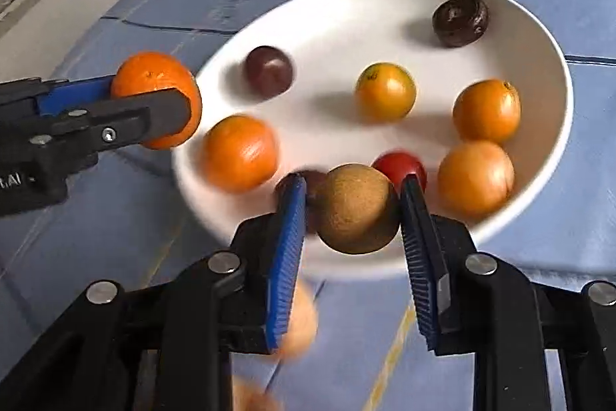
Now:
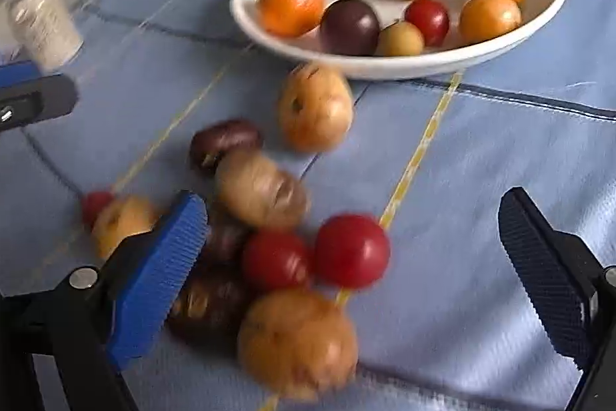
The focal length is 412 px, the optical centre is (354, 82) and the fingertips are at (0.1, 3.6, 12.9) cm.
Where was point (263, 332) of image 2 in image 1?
out of view
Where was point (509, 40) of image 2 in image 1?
[503, 217]
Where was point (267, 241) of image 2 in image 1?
out of view
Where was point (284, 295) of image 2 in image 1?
out of view
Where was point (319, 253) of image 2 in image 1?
out of view
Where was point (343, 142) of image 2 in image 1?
[310, 342]
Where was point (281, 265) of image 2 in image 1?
out of view
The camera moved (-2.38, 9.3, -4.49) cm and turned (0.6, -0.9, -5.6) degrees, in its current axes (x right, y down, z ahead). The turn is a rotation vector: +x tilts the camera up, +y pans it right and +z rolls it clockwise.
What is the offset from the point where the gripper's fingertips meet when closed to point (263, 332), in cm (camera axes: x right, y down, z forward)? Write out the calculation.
In image 1: out of view, so can't triangulate
Depth by eye ≈ 11.9 cm
Right of the camera ≈ -3.1 cm
Down from the camera ≈ 8.5 cm
Offset = (right, down, depth) − fingertips = (-3.1, 8.5, 11.9) − (0.1, 3.6, 12.9) = (-3.2, 4.9, -1.0) cm
Is that point where the fingertips would close? no
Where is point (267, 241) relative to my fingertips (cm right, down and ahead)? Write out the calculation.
In image 1: out of view, so can't triangulate
Depth by eye ≈ 15.5 cm
Right of the camera ≈ -3.5 cm
Down from the camera ≈ 6.4 cm
Offset = (right, down, depth) − fingertips = (-3.5, 6.4, 15.5) − (0.1, 3.6, 12.9) = (-3.6, 2.8, 2.6) cm
Is that point where the fingertips would close? no
